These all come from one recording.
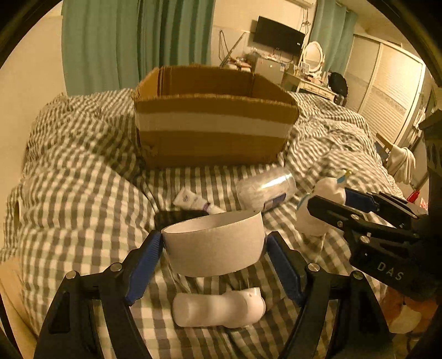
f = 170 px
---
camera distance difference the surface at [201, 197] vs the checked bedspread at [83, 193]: 0.106 metres
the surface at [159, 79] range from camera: 0.347 metres
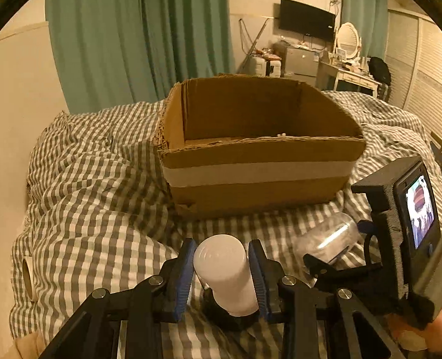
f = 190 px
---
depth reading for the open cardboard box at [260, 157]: 0.202 metres
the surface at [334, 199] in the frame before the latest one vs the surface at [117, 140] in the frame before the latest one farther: the surface at [117, 140] in the frame before the latest one
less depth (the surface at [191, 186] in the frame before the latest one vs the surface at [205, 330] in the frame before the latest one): the surface at [205, 330] in the frame before the latest one
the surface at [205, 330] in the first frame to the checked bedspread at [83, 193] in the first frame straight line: 0.213 metres
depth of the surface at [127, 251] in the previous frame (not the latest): 0.145 metres
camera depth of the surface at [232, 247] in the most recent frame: 0.110 metres
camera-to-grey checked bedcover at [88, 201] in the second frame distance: 0.233 metres
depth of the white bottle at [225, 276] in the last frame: 0.096 metres
